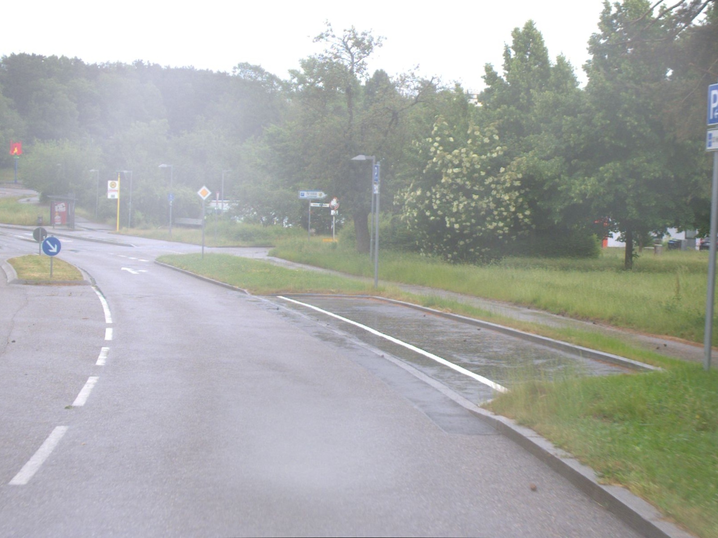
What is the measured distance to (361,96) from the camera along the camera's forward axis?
58476mm

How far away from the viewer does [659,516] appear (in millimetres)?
8173

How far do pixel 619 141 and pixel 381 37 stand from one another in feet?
43.1

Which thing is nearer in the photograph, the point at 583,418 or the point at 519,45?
the point at 583,418

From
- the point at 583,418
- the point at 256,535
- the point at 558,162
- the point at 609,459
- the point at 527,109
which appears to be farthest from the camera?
the point at 527,109

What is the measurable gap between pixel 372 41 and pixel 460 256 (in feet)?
37.6

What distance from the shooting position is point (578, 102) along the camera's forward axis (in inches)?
2034

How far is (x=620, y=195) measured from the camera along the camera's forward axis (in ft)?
158

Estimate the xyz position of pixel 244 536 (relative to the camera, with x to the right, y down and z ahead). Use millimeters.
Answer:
(-592, 1373, 7946)

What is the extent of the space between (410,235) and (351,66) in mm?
7461

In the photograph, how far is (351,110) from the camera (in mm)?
60652

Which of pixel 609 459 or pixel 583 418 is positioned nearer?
pixel 609 459

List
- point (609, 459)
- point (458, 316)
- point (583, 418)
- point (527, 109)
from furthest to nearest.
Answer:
point (527, 109)
point (458, 316)
point (583, 418)
point (609, 459)

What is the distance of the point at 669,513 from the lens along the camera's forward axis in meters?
8.07

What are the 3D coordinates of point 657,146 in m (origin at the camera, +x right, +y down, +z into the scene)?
(9.52, -3.89, 49.16)

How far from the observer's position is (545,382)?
13437 millimetres

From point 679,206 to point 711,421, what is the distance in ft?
124

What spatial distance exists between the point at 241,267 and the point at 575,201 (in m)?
11.3

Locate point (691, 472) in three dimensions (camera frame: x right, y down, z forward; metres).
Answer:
(2.00, 1.21, 9.25)

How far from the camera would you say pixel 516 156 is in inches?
2002

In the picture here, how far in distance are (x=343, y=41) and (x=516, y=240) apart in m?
12.9

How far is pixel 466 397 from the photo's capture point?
14.9 m

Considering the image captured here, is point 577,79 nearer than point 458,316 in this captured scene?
No
